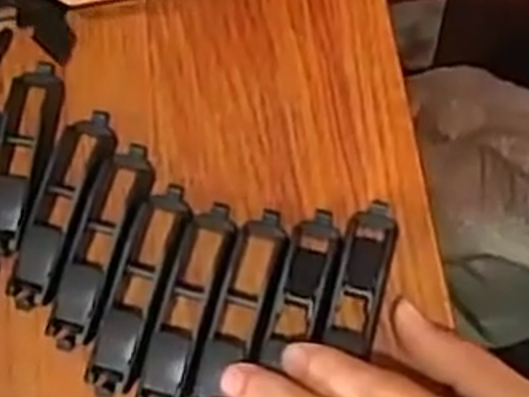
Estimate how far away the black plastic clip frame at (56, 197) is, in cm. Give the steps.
Edges: (101, 112), (16, 305)
Real span ≈ 7.6 cm
Span in the image = √((101 - 16)² + (305 - 112)²) = 211 px
Focal length ≈ 1010 px
Distance = focal length × real span / span in the image = 1010 × 7.6 / 211 = 36.4 cm
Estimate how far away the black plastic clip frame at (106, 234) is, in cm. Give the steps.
Edges: (139, 144), (58, 345)
Real span ≈ 7.7 cm
Span in the image = √((139 - 58)² + (345 - 144)²) = 217 px
Distance = focal length × real span / span in the image = 1010 × 7.7 / 217 = 35.8 cm
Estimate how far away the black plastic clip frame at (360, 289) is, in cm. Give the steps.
Edges: (380, 201), (346, 352)
Real span ≈ 5.4 cm
Span in the image = √((380 - 346)² + (352 - 201)²) = 155 px
Distance = focal length × real span / span in the image = 1010 × 5.4 / 155 = 35.2 cm
